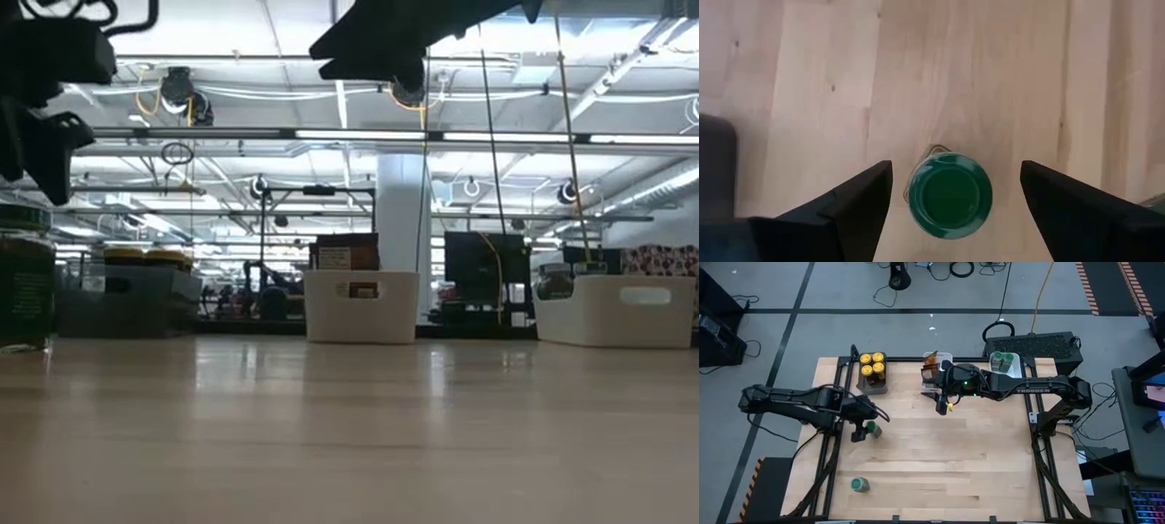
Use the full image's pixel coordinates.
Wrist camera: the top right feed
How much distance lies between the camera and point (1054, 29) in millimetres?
240

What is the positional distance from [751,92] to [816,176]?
10.0 centimetres

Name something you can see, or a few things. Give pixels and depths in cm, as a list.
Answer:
- green-lidded spice jar (950, 195): 12.0 cm

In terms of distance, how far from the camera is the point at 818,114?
0.732 feet

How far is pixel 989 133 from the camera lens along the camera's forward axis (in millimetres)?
231

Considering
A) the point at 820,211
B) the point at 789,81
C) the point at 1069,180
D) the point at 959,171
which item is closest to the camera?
the point at 820,211

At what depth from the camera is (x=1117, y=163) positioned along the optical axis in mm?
236

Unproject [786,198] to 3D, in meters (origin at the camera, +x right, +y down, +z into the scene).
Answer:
(-0.137, 0.060, 0.217)

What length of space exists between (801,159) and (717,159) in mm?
63

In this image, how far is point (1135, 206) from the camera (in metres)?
0.064

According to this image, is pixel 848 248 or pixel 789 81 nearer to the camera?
pixel 848 248

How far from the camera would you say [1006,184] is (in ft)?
0.750

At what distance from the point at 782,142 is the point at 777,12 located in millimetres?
127

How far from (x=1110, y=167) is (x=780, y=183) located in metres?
0.321

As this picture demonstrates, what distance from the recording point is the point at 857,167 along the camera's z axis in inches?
8.76

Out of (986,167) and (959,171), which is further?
(986,167)

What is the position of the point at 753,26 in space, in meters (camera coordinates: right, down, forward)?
(-0.174, -0.103, 0.225)

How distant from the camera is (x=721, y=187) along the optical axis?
20.1cm
